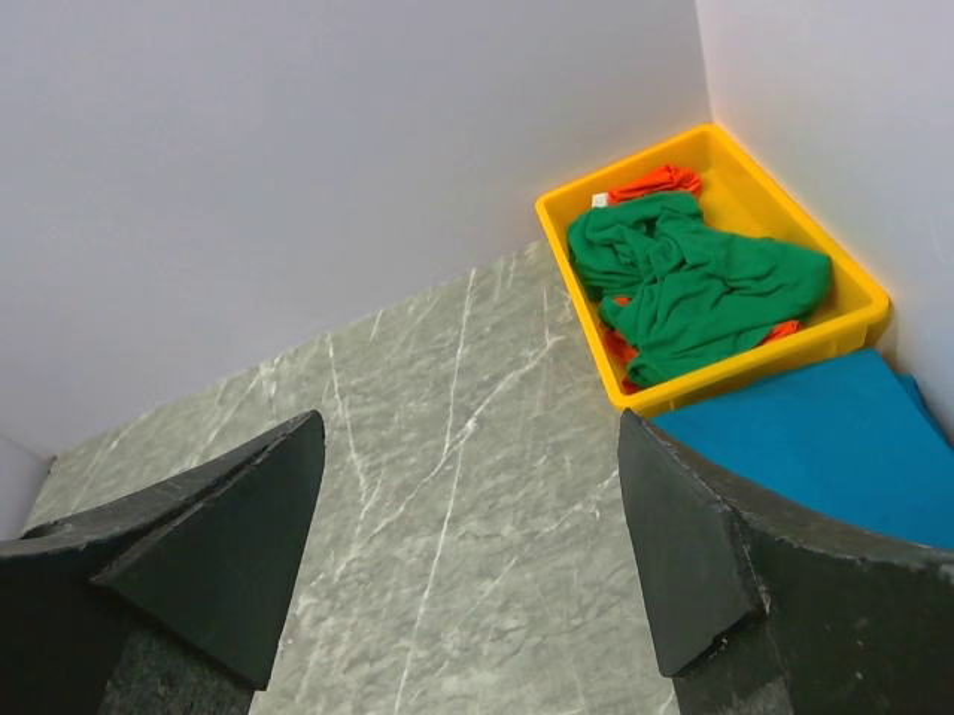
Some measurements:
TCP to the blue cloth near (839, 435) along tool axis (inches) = 6.8
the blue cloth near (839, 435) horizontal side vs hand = right
